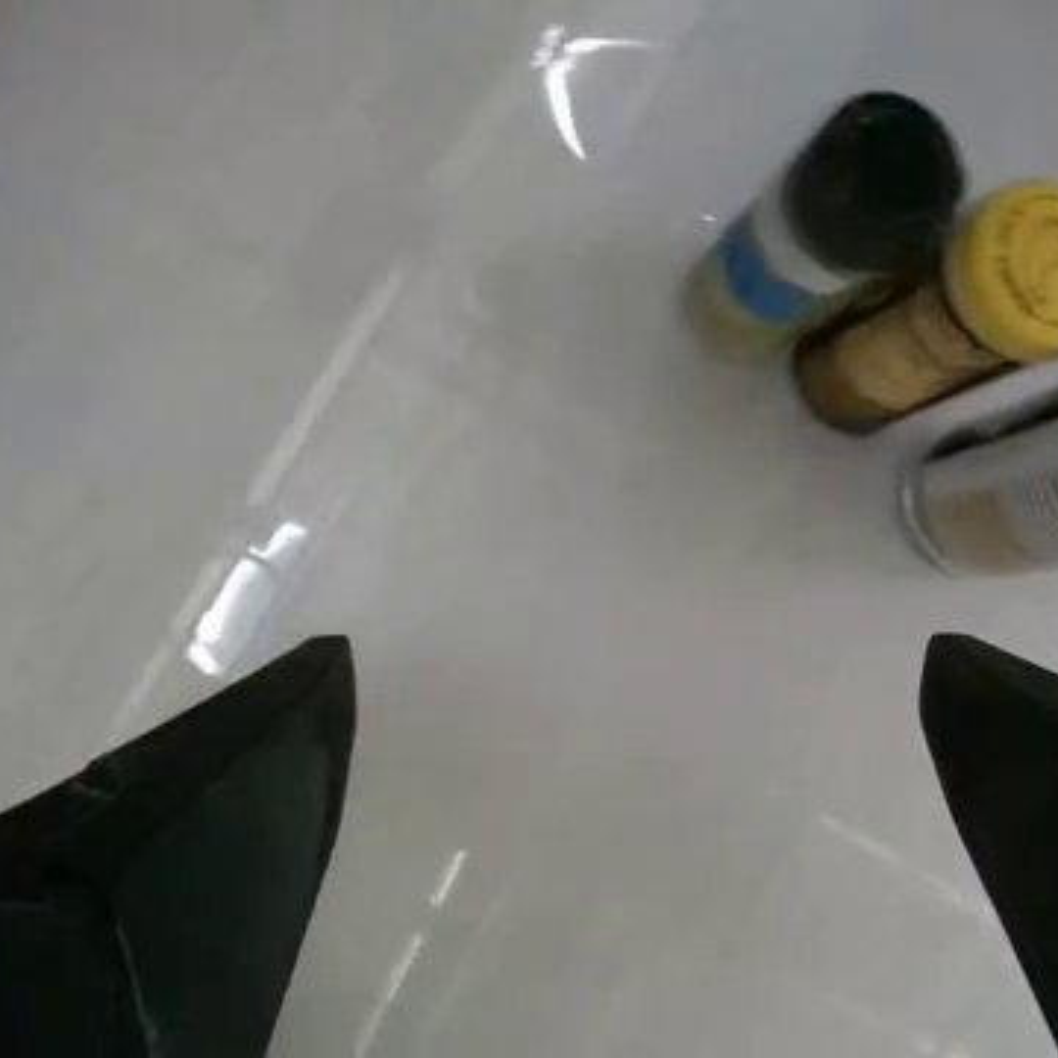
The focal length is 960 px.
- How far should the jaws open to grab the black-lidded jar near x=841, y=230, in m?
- 0.04 metres
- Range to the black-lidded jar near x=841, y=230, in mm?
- 255 millimetres
